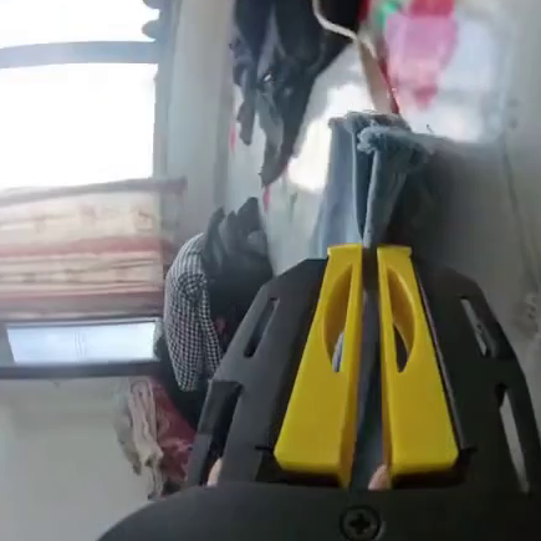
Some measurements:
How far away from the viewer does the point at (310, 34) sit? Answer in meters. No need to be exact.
Its depth is about 0.44 m.

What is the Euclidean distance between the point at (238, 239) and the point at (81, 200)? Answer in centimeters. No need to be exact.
181 cm

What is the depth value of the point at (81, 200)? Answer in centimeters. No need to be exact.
223 cm or so.

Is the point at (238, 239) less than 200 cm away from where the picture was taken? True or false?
True

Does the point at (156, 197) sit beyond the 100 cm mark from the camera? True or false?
True

